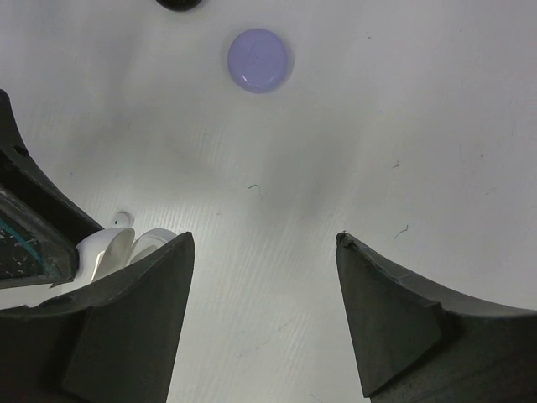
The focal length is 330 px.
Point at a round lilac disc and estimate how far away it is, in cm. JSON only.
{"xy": [258, 60], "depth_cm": 25.5}
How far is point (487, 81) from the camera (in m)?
0.27
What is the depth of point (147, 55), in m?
0.28
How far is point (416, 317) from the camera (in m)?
0.07
